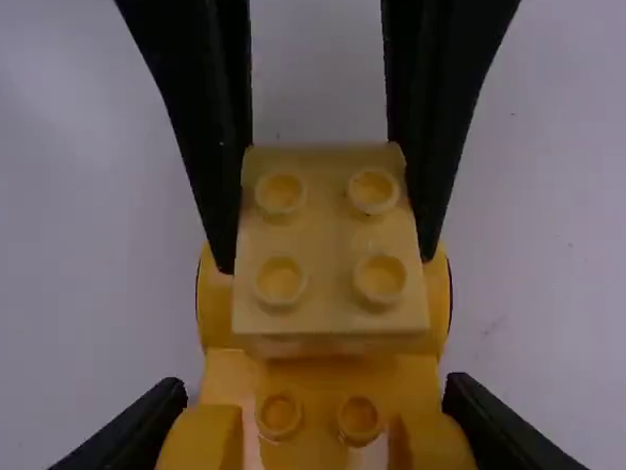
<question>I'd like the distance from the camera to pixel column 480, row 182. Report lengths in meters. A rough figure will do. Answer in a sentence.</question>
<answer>The z-distance from the camera to pixel column 480, row 182 is 0.15 m.</answer>
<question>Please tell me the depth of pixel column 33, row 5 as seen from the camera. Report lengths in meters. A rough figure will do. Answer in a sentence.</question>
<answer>The distance between the lens and pixel column 33, row 5 is 0.23 m.</answer>
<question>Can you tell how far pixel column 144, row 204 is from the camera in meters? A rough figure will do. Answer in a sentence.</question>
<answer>The depth of pixel column 144, row 204 is 0.15 m.</answer>
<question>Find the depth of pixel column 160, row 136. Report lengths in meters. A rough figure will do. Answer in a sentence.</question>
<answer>In this image, the depth of pixel column 160, row 136 is roughly 0.17 m.</answer>
